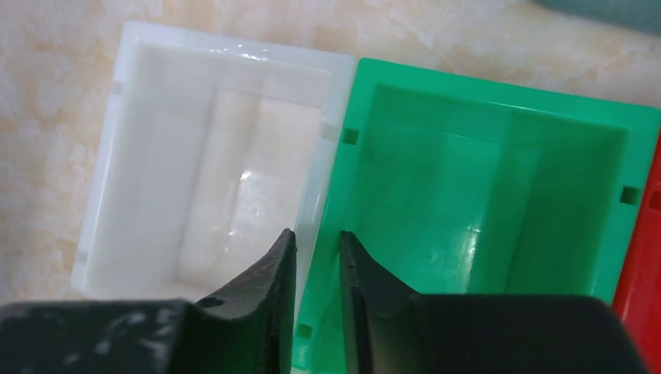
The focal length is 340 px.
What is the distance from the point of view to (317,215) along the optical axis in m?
0.153

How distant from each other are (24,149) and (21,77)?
2.31 inches

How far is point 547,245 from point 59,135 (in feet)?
1.150

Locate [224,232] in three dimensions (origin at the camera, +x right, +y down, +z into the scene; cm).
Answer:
(-7.6, 3.1, 24.0)

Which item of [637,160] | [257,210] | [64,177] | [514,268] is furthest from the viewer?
[64,177]

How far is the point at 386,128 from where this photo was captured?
0.209 meters

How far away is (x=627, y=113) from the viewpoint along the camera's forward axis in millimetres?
134

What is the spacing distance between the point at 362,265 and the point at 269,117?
0.532ft

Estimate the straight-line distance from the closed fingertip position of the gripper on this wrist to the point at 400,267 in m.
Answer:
0.085

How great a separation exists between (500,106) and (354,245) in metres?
0.092

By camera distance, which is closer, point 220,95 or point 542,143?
point 542,143

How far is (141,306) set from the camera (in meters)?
0.033

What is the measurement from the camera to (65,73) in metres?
0.266

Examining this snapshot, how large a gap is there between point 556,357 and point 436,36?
0.225m

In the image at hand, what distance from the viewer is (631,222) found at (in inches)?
5.20

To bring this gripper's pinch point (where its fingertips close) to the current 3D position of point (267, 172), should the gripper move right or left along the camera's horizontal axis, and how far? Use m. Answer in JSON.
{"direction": "left", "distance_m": 0.040}

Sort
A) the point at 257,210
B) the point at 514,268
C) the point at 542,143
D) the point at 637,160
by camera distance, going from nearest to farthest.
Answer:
the point at 637,160 → the point at 542,143 → the point at 514,268 → the point at 257,210

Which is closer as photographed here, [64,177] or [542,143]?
[542,143]

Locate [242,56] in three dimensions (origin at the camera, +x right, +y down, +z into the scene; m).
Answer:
(-0.044, -0.066, 0.166)

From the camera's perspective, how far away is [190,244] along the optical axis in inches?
9.61

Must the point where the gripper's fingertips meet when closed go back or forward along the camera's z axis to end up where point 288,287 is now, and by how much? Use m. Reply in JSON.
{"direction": "back", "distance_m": 0.063}

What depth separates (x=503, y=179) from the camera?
206 mm

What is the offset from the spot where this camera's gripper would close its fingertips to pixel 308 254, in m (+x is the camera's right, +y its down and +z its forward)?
(-0.006, 0.009, 0.002)

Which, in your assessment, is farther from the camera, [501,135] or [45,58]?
[45,58]

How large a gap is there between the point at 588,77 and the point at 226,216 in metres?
0.250

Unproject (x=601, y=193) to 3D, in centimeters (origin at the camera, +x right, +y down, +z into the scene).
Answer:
(11.6, 0.2, 14.2)

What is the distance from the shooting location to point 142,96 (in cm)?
17.7
